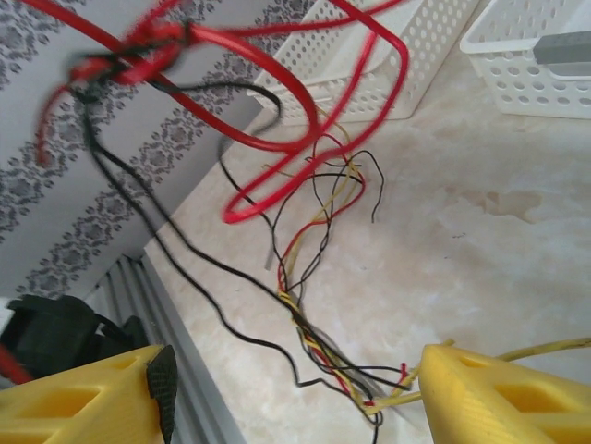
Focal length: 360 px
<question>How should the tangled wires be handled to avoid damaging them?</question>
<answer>Untangle gently, without yanking</answer>
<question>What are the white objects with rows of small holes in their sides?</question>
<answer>Plastic baskets</answer>
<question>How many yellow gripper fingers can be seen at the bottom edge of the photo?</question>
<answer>Two yellow gripper fingers can be seen.</answer>
<question>How do the surface at (120, 219) and the table at pixel (480, 259) compare, which is closer to the camera?</question>
<answer>the table at pixel (480, 259)</answer>
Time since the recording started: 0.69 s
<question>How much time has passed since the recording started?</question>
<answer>0.69 s</answer>
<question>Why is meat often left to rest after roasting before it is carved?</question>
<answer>Resting helps the meat keep more of its juices when it is cut.</answer>
